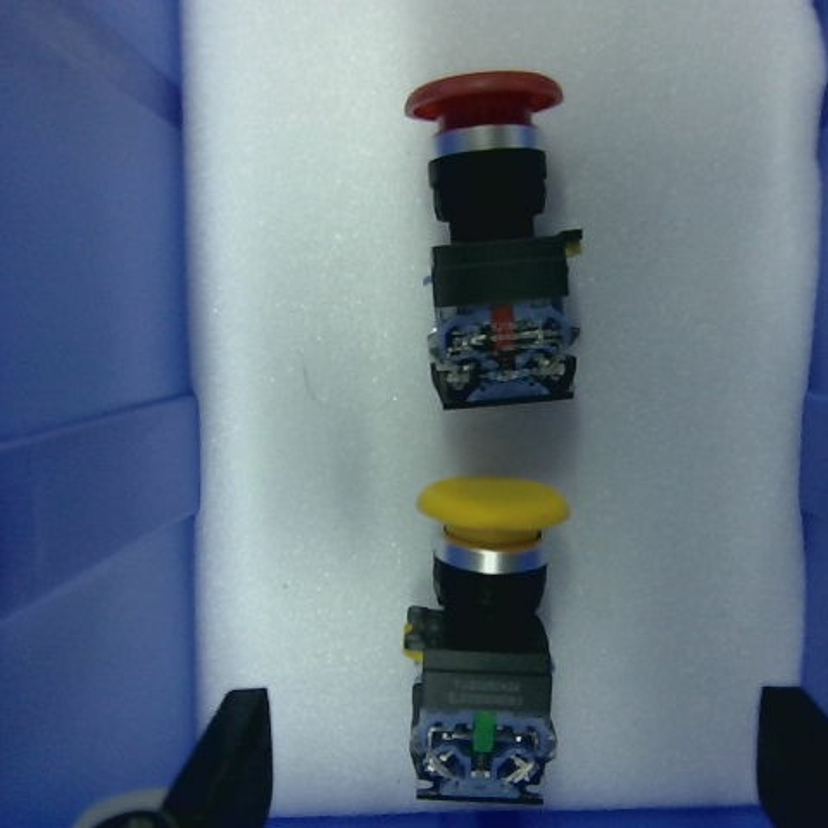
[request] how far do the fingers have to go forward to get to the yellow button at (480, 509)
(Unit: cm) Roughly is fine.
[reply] Roughly 4 centimeters.
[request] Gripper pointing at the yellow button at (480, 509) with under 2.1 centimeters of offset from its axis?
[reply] No
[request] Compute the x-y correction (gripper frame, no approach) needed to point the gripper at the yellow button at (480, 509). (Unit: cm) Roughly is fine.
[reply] Left 1 centimeter and up 3 centimeters.
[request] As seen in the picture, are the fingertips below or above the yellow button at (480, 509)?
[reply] The fingertips appear below the yellow button at (480, 509) in the picture.
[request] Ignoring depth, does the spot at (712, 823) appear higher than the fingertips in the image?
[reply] No.
